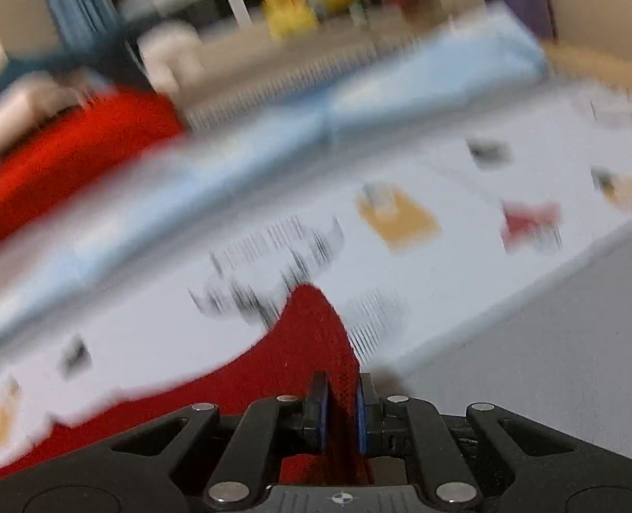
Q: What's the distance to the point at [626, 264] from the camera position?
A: 10.2 inches
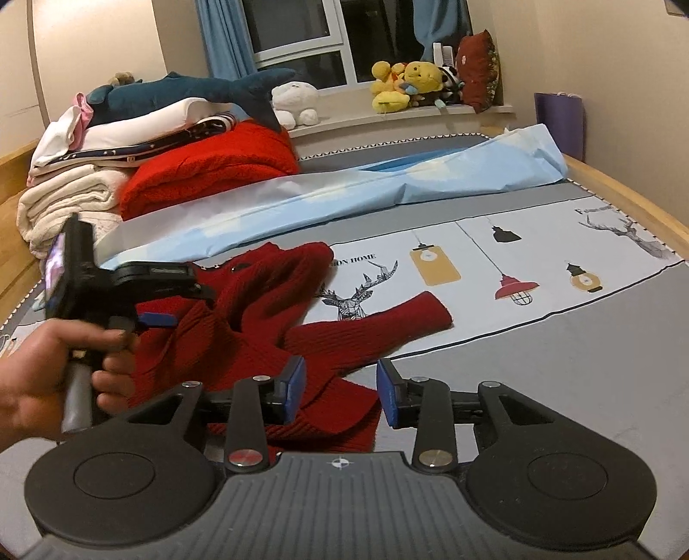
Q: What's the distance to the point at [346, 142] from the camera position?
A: 50.8 inches
